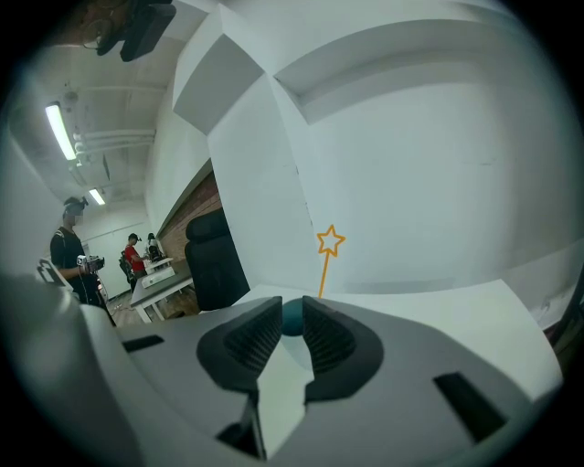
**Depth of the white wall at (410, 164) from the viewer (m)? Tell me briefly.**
0.315 m or so.

